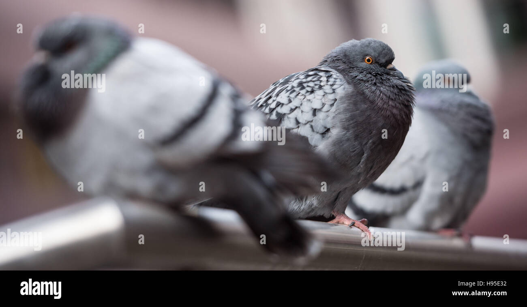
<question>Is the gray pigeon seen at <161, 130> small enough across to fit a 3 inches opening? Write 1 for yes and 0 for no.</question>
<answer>0</answer>
